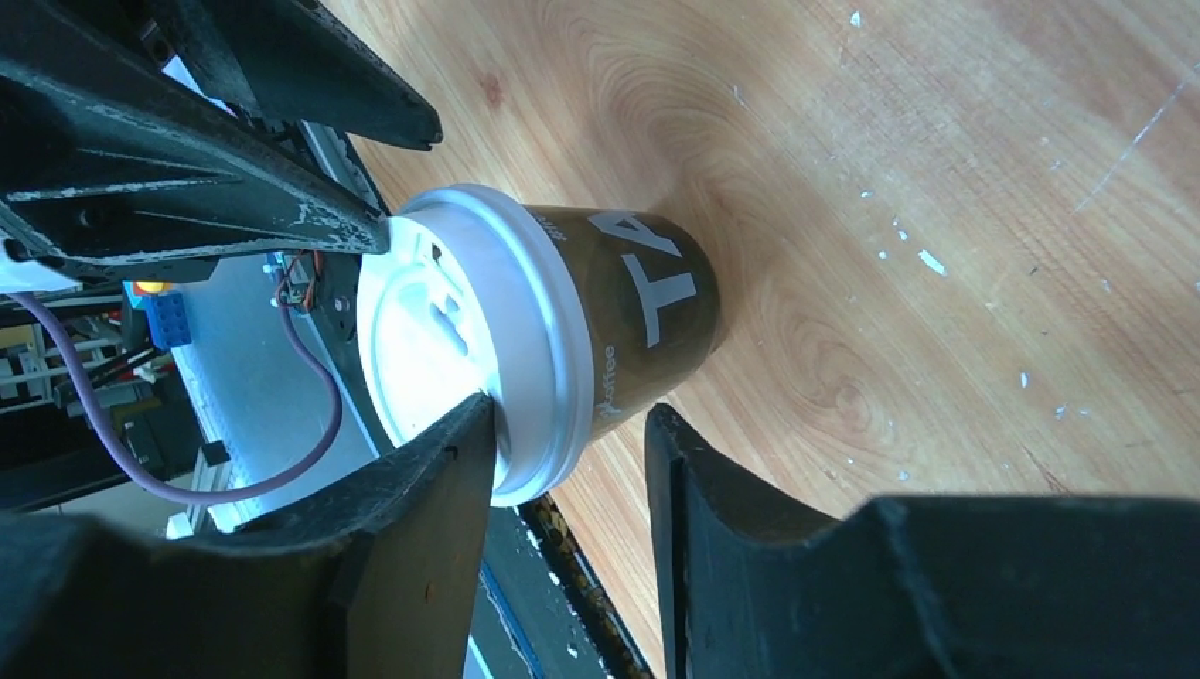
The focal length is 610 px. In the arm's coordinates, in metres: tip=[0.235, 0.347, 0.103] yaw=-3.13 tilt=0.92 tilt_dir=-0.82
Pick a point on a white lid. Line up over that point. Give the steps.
White lid: pixel (473, 324)
Where the gripper would land: (569, 409)
Offset right in the picture: about -0.013 m
Offset up in the picture: about 0.022 m
Picture right, in the arm's axes = (cos(yaw), sin(yaw)) = (cos(-3.13), sin(-3.13)) = (-1.000, -0.012)
Picture up, in the arm's axes = (-sin(yaw), cos(yaw)) = (0.012, -1.000)
Move = offset right * picture right + offset up * picture up = -0.013 * (-1.000, -0.012) + 0.022 * (0.012, -1.000) = (0.013, -0.022) m
Goal = tip + move = (0.235, 0.347) + (0.013, -0.022) = (0.248, 0.325) m
Distance to move = sqrt(0.013^2 + (-0.022)^2) = 0.026 m
Lined up before moving (within 0.02 m)? 0.026 >= 0.02, so no
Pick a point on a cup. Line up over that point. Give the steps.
Cup: pixel (544, 304)
Where the gripper would land: (569, 409)
Offset right in the picture: about -0.001 m
Offset up in the picture: about 0.027 m
Picture right, in the arm's axes = (cos(yaw), sin(yaw)) = (cos(-3.13), sin(-3.13)) = (-1.000, -0.012)
Picture up, in the arm's axes = (-sin(yaw), cos(yaw)) = (0.012, -1.000)
Move = offset right * picture right + offset up * picture up = -0.001 * (-1.000, -0.012) + 0.027 * (0.012, -1.000) = (0.001, -0.027) m
Goal = tip + move = (0.235, 0.347) + (0.001, -0.027) = (0.236, 0.320) m
Distance to move = sqrt(0.001^2 + (-0.027)^2) = 0.027 m
Lined up before moving (within 0.02 m)? 0.027 >= 0.02, so no
